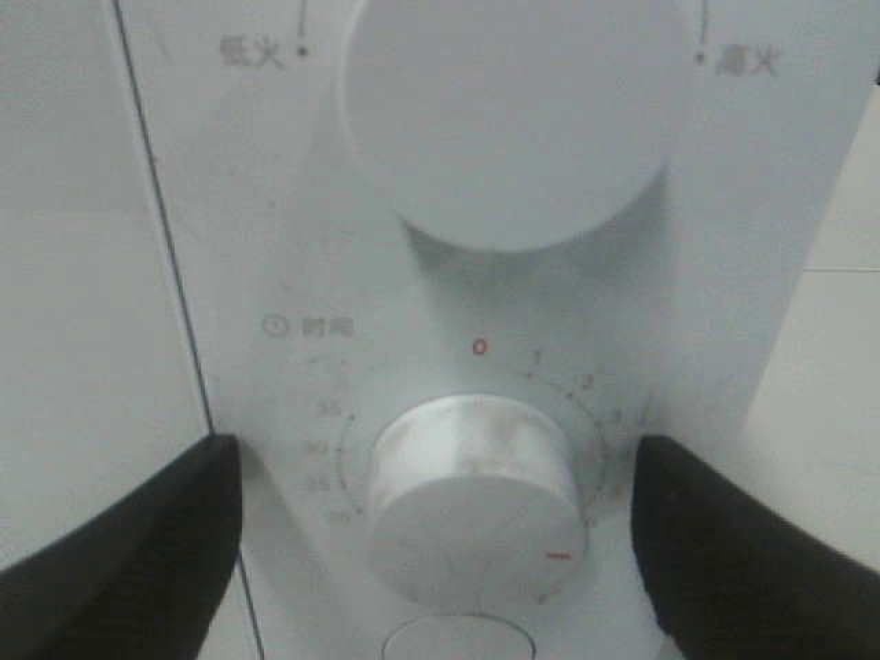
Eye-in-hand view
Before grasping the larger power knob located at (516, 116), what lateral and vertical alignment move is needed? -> 0.007 m right, 0.065 m up
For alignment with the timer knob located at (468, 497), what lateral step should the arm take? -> 0.004 m right
